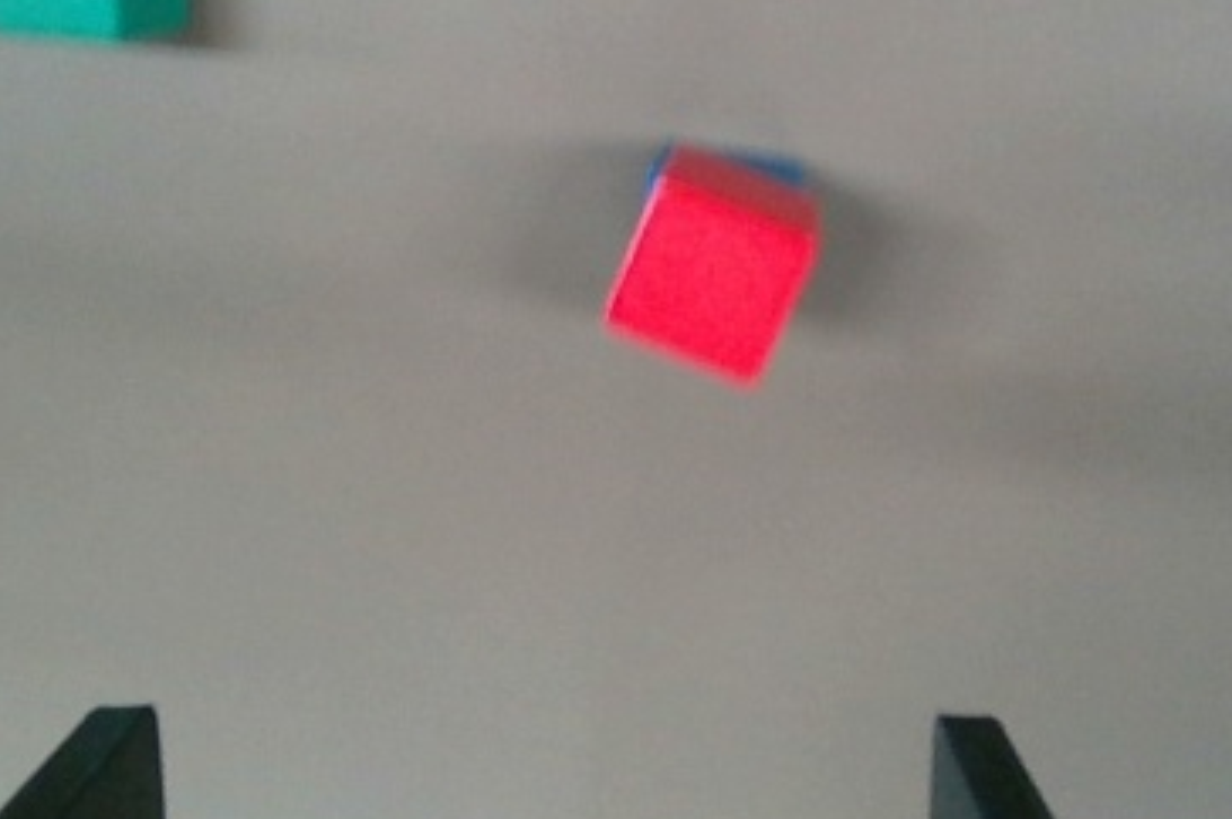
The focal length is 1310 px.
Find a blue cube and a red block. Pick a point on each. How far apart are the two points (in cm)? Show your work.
Blue cube: pixel (780, 170), depth ≈ 45.6 cm
Red block: pixel (709, 275), depth ≈ 39.2 cm
Gap in the image plane ≈ 4.6 cm
Depth gap = 45.6 − 39.2 = 6.4 cm
Distance = √(gap in the image plane² + depth gap²) = √(4.6² + 6.4²) = 7.9 cm
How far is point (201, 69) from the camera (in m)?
0.480
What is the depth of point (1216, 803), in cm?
51.5
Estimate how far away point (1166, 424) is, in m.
0.474
